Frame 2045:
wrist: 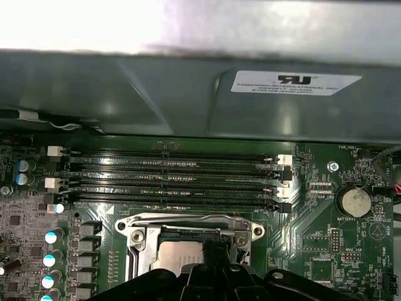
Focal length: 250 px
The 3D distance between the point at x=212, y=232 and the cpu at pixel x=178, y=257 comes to 27 millimetres.
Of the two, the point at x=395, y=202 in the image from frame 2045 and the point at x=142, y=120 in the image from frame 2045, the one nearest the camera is the point at x=142, y=120 in the image from frame 2045.
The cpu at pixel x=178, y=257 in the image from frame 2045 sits 165 millimetres from the camera.
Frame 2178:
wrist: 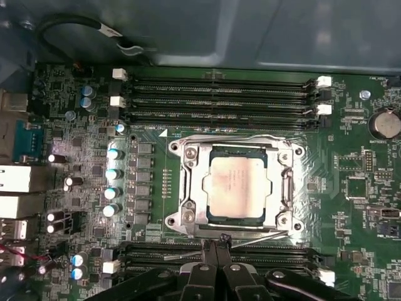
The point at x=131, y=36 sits 162 millimetres from the camera.
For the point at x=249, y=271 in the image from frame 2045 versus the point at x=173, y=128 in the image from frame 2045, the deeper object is the point at x=173, y=128 in the image from frame 2045.
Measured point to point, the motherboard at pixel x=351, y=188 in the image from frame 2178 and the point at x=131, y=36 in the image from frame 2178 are 194 millimetres apart.
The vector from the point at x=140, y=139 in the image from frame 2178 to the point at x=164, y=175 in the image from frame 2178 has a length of 34 millimetres.
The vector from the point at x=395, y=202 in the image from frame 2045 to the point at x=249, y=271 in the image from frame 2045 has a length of 147 millimetres.
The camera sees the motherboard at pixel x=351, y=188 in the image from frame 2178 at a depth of 189 millimetres.
